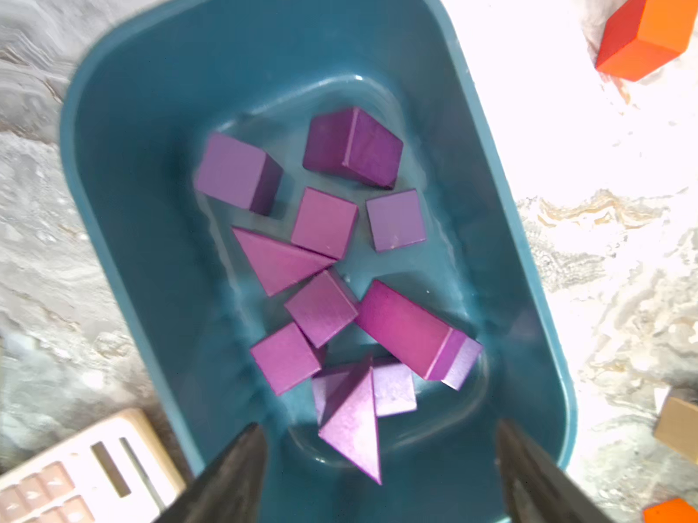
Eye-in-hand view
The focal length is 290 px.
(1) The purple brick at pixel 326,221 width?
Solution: around 0.029 m
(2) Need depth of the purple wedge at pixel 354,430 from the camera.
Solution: around 0.143 m
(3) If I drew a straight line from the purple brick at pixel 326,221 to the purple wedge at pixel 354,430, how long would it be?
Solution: around 0.098 m
